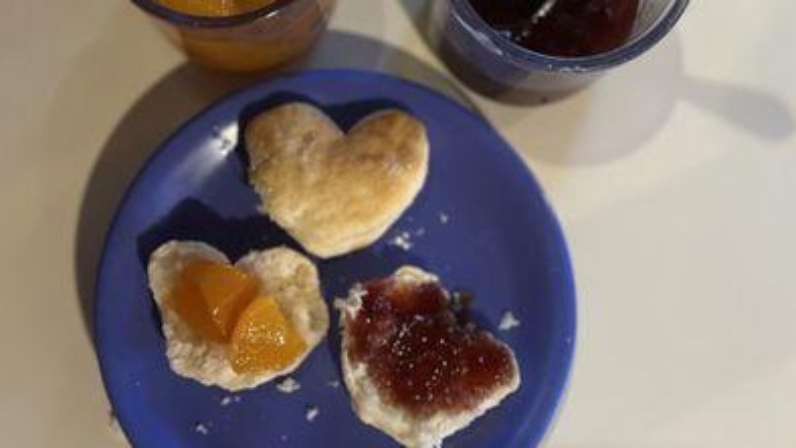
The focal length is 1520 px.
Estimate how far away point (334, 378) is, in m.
0.548
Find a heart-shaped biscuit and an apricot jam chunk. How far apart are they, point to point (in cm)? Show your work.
Heart-shaped biscuit: pixel (336, 174), depth ≈ 53.9 cm
Apricot jam chunk: pixel (211, 297), depth ≈ 52.2 cm
Offset in the image plane ≈ 5.9 cm
Depth offset = 53.9 − 52.2 = 1.7 cm
Distance = √(offset in the image plane² + depth offset²) = √(5.9² + 1.7²) = 6.1 cm
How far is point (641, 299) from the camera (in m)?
0.573
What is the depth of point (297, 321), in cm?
53.9
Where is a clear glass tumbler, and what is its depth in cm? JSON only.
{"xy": [257, 25], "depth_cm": 50.1}
